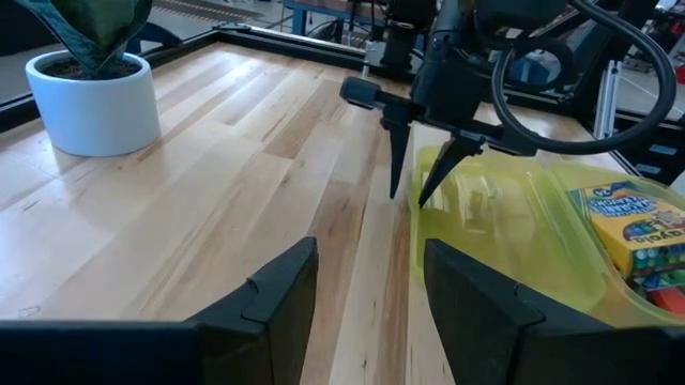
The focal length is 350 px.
to get to the white pot near <99, 112>, which way does the gripper go and how far on each axis

Left 230 mm, then up 20 mm, then forward 215 mm.

Is the small potted spiky plant near <89, 79> right of the gripper or left of it?

Left.

I need the approach-axis distance from the fingertips to the small potted spiky plant near <89, 79>.

~224 mm.

Up or down in my own frame, to aim at the small potted spiky plant near <89, 79>?

Up.

